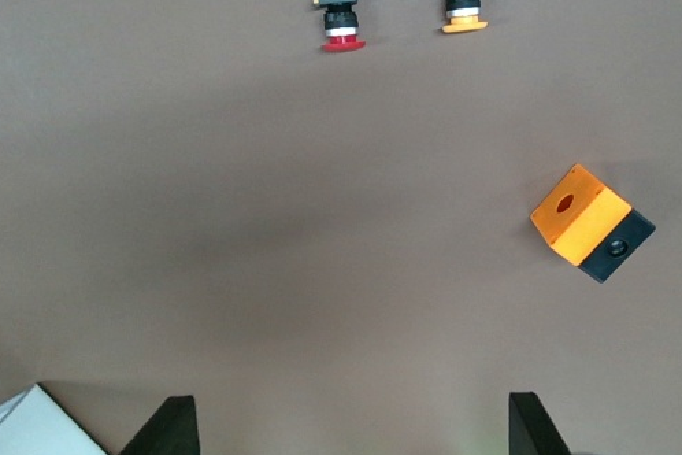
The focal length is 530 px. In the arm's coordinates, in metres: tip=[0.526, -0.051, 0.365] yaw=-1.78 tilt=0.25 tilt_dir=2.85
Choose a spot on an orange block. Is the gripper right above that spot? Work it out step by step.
Orange block: pixel (590, 224)
Where the gripper would land: (380, 136)
Gap right in the image ≈ 0.186 m
Gap up in the image ≈ -0.064 m
Image right, in the arm's axes = (cos(yaw), sin(yaw)) = (cos(-1.78), sin(-1.78)) = (-0.208, -0.978)
Image up, in the arm's axes = (-sin(yaw), cos(yaw)) = (0.978, -0.208)
Move = gap right × image right + gap up × image up = 0.186 × (-0.208, -0.978) + (-0.064) × (0.978, -0.208) = (-0.101, -0.169) m
New position = tip + move = (0.526, -0.051) + (-0.101, -0.169) = (0.425, -0.220) m
Distance to move = √((-0.101)² + (-0.169)²) = 0.197 m
Lined up (within 0.02 m)? 0.197 ≥ 0.02, so no
